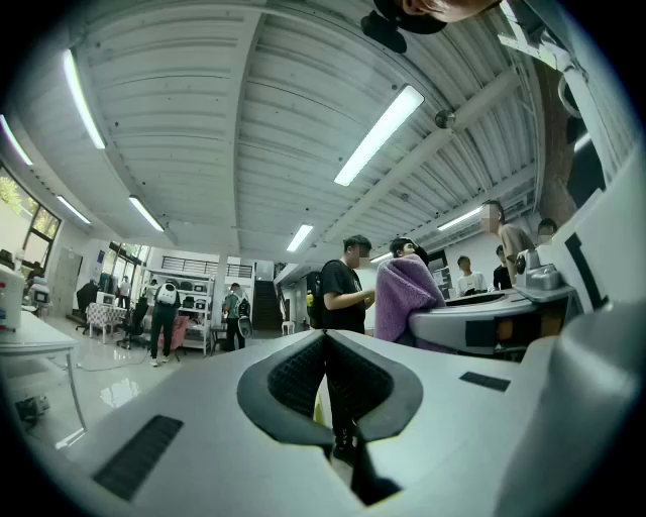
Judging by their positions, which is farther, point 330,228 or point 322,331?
point 330,228

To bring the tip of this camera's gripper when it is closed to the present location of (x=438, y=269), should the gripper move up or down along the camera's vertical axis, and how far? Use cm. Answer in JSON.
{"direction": "down", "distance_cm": 45.7}

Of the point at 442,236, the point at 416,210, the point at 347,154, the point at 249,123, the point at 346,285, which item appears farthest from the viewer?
the point at 442,236

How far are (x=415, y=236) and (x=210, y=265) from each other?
21.913 feet

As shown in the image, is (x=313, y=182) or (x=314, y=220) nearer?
(x=313, y=182)

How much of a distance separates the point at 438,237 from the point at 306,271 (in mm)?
4857

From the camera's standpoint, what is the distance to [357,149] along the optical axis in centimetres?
148.6

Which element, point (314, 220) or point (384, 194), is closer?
point (384, 194)

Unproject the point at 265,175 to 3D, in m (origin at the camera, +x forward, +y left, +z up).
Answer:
(2.285, 0.957, 1.351)

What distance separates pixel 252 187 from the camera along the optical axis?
98.51 inches

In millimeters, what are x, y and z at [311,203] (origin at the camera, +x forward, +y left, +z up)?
(3073, 250, 1097)

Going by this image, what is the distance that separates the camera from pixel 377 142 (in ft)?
4.526

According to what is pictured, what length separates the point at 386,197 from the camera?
292.6 centimetres

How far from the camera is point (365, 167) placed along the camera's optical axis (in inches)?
87.41

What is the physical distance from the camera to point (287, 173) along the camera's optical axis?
2.291 meters

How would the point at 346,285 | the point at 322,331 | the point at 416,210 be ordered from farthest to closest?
the point at 416,210
the point at 346,285
the point at 322,331

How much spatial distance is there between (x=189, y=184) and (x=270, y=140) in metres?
1.759

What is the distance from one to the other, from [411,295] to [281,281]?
5871 mm

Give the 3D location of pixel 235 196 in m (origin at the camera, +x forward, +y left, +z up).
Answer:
(2.493, 1.622, 1.106)

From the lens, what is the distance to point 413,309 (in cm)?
12.3

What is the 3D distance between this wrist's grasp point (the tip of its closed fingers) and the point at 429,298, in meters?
0.090

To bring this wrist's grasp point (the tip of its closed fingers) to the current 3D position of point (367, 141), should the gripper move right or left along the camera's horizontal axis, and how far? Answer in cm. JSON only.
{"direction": "right", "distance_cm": 46.8}

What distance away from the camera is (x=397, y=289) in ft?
0.441

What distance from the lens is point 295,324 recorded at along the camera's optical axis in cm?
582.7

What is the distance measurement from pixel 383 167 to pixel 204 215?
12.605 ft

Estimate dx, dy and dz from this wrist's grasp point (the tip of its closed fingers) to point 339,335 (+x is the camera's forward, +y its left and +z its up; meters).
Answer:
(-0.016, -0.003, 0.001)
